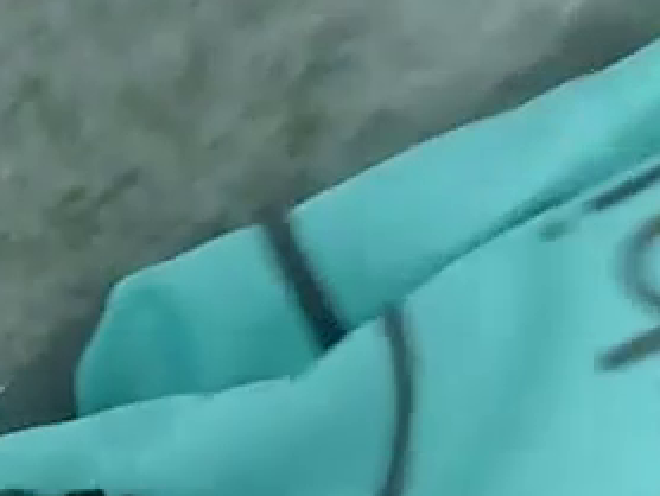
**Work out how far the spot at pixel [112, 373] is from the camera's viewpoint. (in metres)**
0.119

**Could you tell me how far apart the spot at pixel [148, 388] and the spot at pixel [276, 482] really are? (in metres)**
0.018

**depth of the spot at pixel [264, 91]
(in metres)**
0.119

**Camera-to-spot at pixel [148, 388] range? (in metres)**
0.119

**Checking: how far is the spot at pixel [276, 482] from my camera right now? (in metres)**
0.118

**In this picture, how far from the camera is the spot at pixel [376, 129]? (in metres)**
0.122

